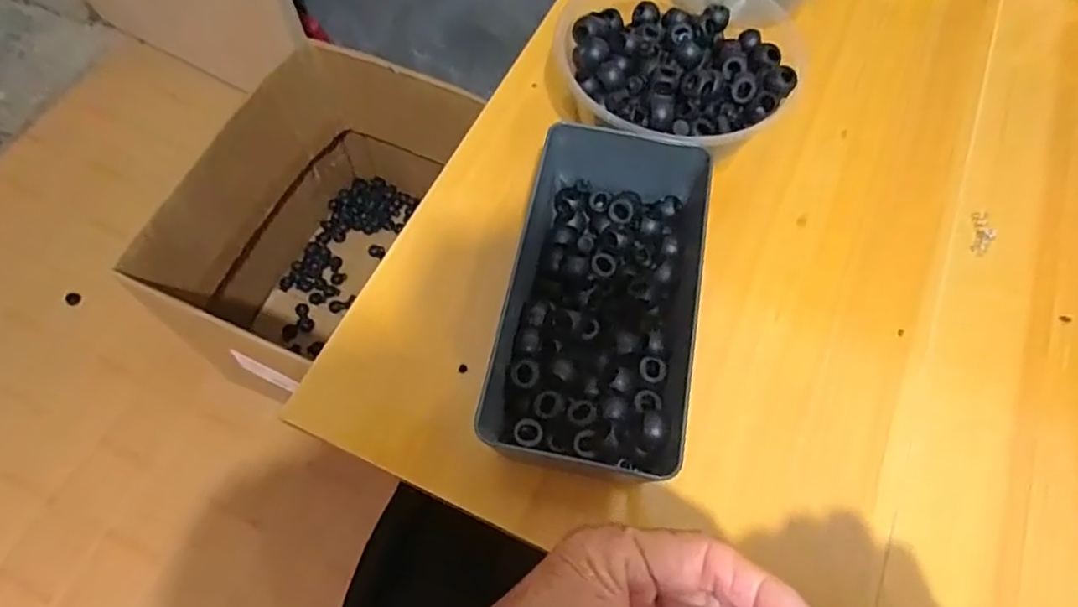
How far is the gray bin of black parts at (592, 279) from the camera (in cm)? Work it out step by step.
Edges: (633, 136), (571, 466)
Physical size ≈ 17.6 cm
Apparent size = √((633 − 571)² + (466 − 136)²) = 336 px
Focal length ≈ 650 px
Depth = focal length × physical size / apparent size = 650 × 17.6 / 336 = 34.0 cm
